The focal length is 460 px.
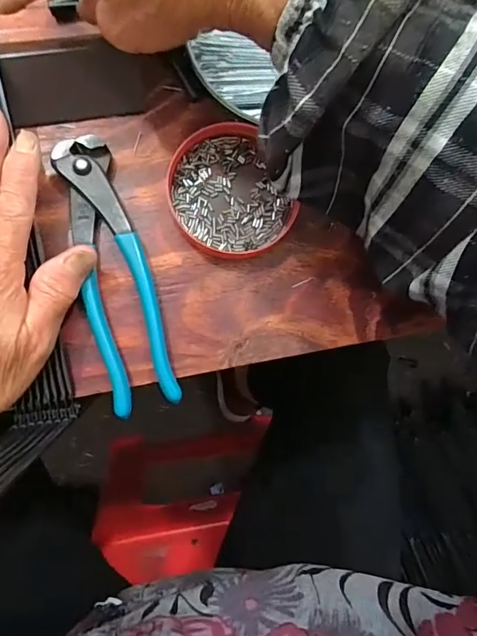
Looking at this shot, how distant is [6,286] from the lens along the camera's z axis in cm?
23.1

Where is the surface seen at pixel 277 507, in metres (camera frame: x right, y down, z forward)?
(0.042, 0.204, 0.497)

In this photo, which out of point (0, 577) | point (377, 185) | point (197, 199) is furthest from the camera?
point (0, 577)

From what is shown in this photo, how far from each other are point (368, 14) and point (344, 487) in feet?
1.397

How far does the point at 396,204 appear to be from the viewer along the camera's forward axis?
0.216 meters

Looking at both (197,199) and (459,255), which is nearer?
(459,255)

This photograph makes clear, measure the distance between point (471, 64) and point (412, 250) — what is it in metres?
0.085

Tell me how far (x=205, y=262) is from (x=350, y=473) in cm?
30.6

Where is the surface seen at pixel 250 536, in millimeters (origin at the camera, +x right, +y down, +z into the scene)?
(13, 237, 502)

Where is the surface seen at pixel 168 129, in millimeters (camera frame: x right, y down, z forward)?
(-45, -120, 294)

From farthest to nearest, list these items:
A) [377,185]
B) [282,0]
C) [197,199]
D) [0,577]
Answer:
[0,577], [197,199], [377,185], [282,0]

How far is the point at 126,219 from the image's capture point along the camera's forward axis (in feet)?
0.897

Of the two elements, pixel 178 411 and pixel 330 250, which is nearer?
pixel 330 250

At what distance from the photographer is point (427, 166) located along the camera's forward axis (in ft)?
0.622

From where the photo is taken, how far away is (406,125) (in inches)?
7.30

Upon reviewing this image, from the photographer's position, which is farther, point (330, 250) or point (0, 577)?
point (0, 577)

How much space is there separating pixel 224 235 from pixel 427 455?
3.124ft

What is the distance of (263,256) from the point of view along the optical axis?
292 mm

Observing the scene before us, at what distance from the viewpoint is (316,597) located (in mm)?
250

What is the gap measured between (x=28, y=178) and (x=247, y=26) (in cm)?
13.6

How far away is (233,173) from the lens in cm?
29.2

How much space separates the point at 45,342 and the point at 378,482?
38.1 cm

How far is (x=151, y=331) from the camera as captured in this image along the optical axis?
270 mm
